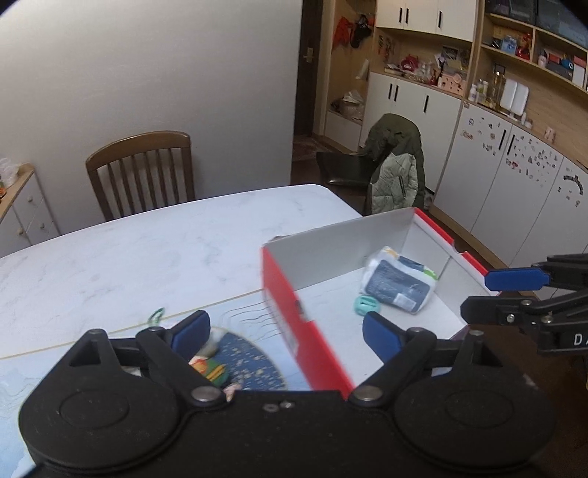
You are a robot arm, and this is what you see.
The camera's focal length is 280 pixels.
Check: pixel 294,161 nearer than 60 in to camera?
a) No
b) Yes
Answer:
a
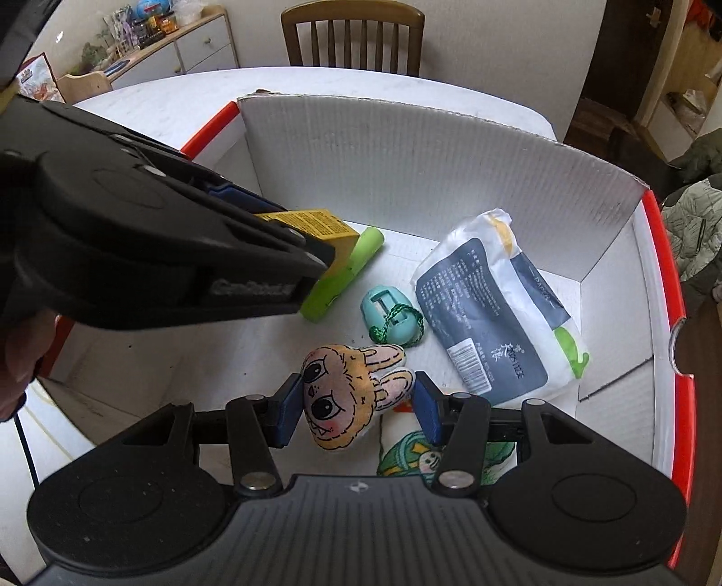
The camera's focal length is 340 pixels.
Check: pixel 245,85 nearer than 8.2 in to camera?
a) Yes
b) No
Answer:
b
